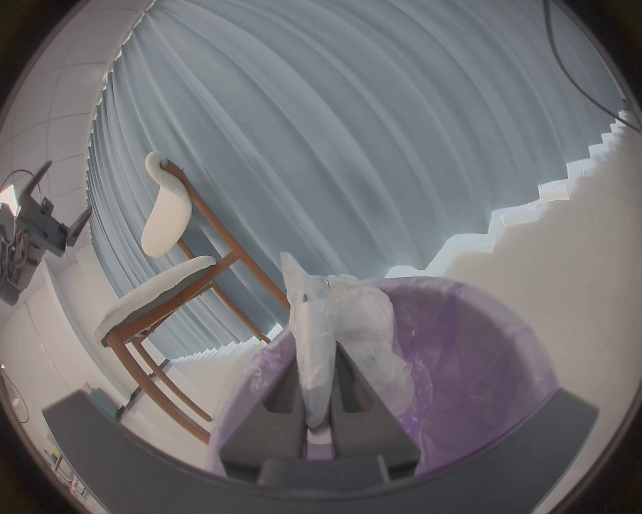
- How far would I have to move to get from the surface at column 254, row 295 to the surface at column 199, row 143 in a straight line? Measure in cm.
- 60.8 centimeters
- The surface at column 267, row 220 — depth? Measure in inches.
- 21.2 inches
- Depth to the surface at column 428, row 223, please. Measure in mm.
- 432 millimeters
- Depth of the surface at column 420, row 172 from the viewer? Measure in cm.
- 40.9 centimeters
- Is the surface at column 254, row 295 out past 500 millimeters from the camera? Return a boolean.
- True
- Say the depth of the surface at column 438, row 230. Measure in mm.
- 447 millimeters
